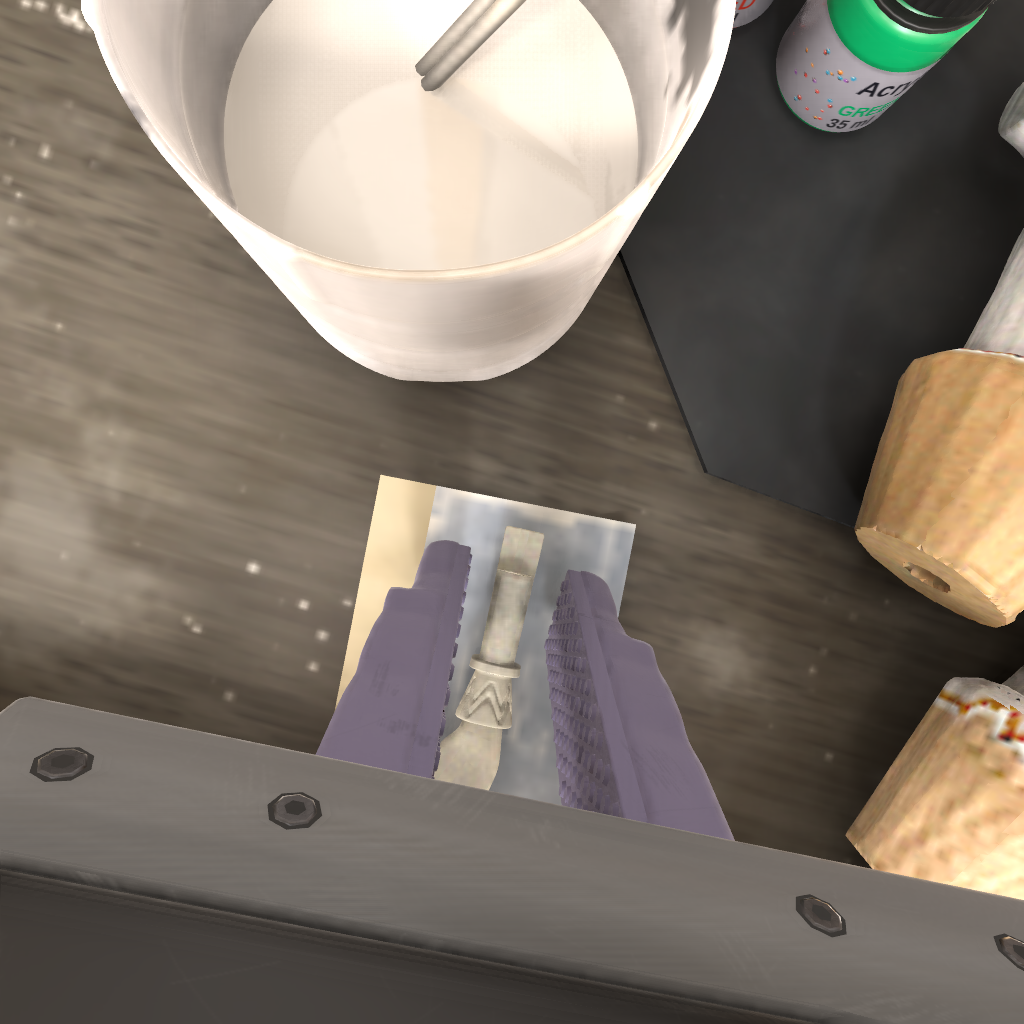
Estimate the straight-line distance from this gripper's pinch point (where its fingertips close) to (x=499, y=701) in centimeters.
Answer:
2.8

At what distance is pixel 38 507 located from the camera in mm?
188

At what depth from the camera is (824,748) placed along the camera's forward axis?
0.669ft

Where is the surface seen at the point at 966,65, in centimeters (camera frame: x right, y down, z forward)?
(13.0, -12.8, 20.0)

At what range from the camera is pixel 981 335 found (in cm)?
17.3

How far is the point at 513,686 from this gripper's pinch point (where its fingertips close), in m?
0.029

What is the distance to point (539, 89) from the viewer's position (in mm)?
145

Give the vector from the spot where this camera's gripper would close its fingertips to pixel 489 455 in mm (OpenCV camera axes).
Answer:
(-6, -39, 12)

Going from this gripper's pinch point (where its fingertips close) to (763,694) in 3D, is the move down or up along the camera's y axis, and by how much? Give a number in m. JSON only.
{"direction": "down", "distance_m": 0.030}

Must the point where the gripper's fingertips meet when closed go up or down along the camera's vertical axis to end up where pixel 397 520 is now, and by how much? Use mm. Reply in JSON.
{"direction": "up", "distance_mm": 20}

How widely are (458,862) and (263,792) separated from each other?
0.063ft

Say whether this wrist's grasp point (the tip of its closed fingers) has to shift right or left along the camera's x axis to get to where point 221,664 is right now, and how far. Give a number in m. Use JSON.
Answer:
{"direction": "left", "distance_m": 0.079}

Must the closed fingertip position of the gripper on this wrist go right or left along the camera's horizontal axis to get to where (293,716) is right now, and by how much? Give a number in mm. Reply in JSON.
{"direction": "left", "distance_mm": 60}

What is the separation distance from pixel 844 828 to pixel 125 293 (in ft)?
0.827

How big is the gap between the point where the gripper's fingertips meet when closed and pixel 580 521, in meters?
0.031

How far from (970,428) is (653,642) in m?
0.094

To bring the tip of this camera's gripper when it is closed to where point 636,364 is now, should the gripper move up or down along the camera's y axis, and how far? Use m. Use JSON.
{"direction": "up", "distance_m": 0.065}

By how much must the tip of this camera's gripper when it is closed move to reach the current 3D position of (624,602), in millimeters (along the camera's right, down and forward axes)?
(33, 3, 15)

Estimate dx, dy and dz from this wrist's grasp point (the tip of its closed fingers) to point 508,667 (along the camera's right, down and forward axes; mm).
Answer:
(0, 18, 1)

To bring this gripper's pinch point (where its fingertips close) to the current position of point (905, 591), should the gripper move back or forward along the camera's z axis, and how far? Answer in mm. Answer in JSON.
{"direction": "forward", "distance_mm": 20}
